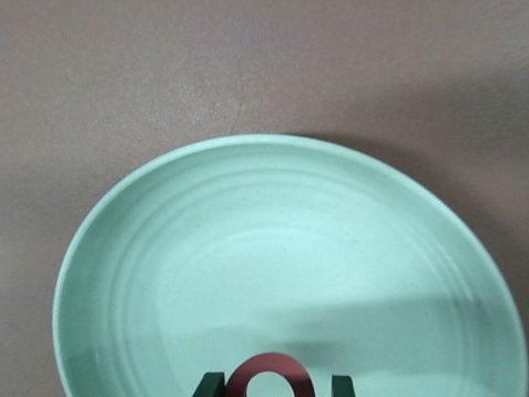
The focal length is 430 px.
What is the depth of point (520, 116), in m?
0.161
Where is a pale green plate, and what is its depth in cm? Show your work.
Position in the image: (242, 246)
Edge pixels: (58, 281), (515, 307)
Apparent span = sqrt((515 - 58)^2 + (307 - 281)^2) = 458 px
Real span ≈ 18.2 cm
Depth = focal length * real span / apparent span = 430 * 18.2 / 458 = 17.1 cm
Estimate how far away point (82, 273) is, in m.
0.187
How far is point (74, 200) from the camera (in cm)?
20.0
